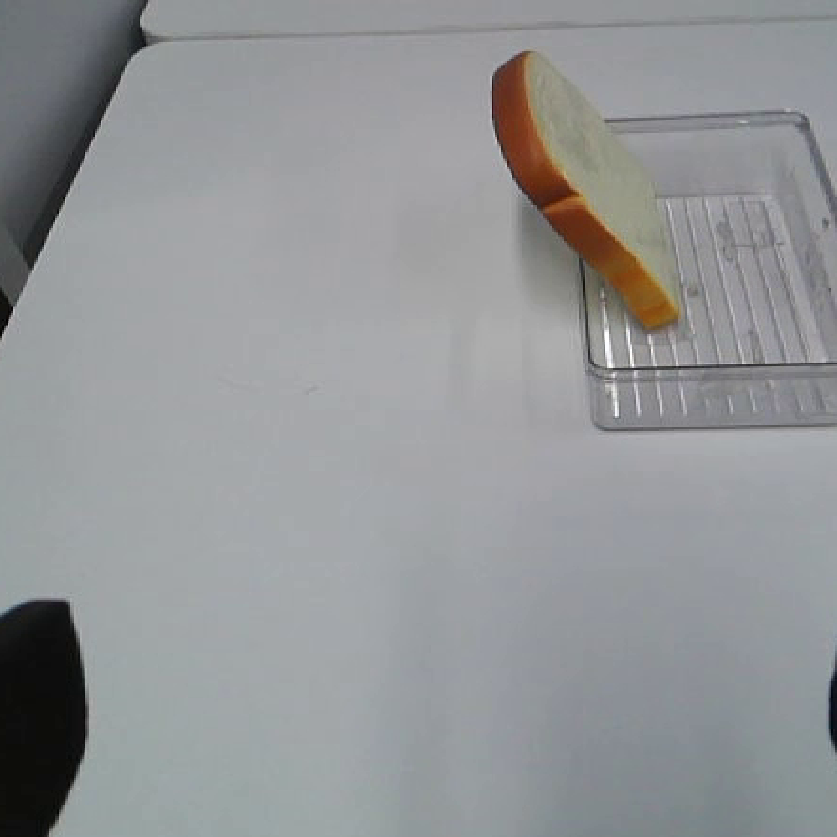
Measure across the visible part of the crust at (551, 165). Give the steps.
Real size: about 14.6 cm
Opposite edges: (497, 70), (643, 326)
Apparent size = sqrt((643 - 497)^2 + (326 - 70)^2) = 295 px
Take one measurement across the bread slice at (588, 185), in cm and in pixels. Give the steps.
Real size: about 15.2 cm
Opposite edges: (495, 73), (678, 293)
Apparent size = sqrt((678 - 495)^2 + (293 - 73)^2) = 286 px
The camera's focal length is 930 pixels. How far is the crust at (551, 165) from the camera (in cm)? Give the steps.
Depth = focal length * real size / apparent size = 930 * 14.6 / 295 = 46.0 cm
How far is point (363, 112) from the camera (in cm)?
63.5
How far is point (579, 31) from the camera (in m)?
0.687
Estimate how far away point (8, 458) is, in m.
0.463
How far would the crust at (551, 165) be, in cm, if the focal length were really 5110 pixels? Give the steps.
Depth = focal length * real size / apparent size = 5110 * 14.6 / 295 = 252.9 cm
